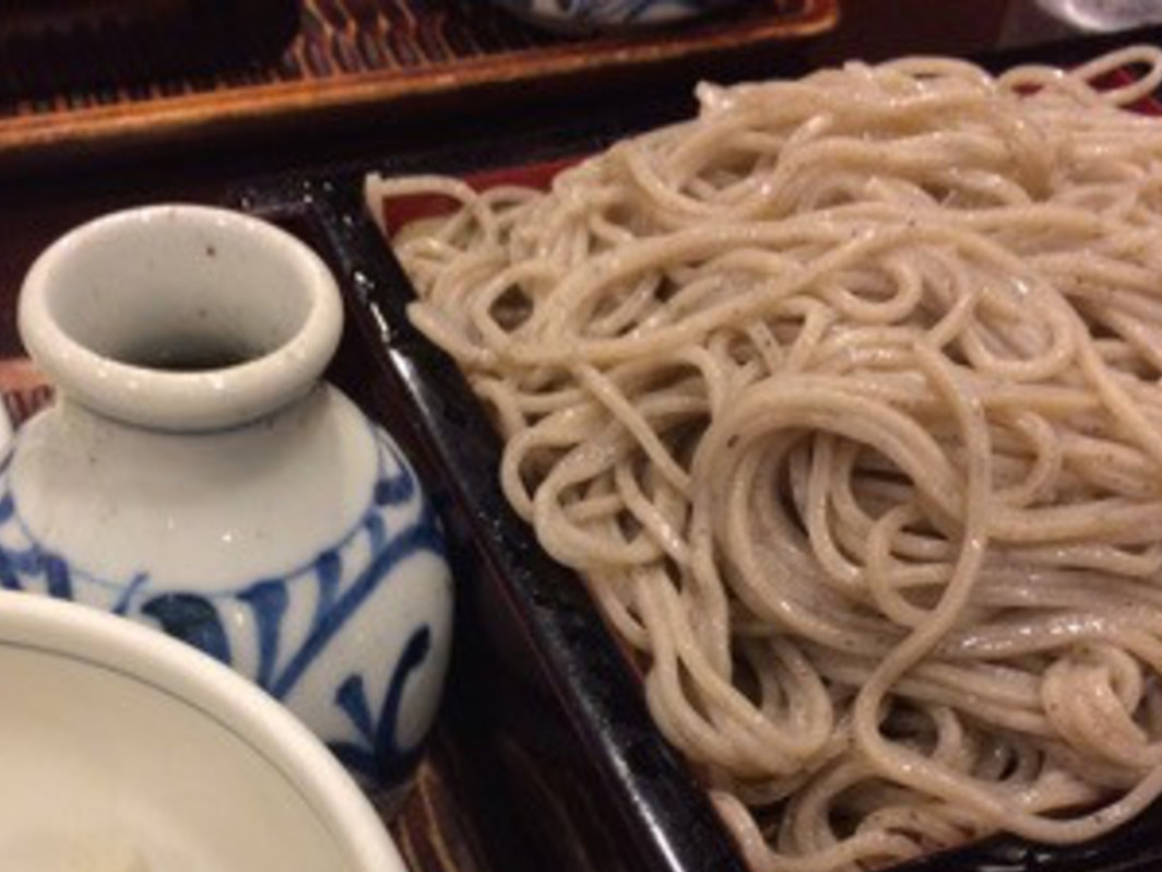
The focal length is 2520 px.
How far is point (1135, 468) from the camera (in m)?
0.404
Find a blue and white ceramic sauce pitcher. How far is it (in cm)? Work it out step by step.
Pixel: (223, 478)
Edge pixels: (59, 243), (416, 754)
Span in pixels = √((416 - 59)² + (754 - 243)²) = 623 px
Physical span ≈ 9.1 cm
Distance from the camera = focal length · physical span / span in pixels = 2520 · 9.1 / 623 = 36.8 cm
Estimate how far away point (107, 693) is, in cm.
33.5
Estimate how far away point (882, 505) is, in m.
0.409
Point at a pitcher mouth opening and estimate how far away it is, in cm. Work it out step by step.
Pixel: (179, 316)
Edge pixels: (18, 310), (339, 322)
Span in pixels = √((339 - 18)² + (322 - 310)²) = 321 px
Physical span ≈ 4.7 cm
Distance from the camera = focal length · physical span / span in pixels = 2520 · 4.7 / 321 = 36.9 cm
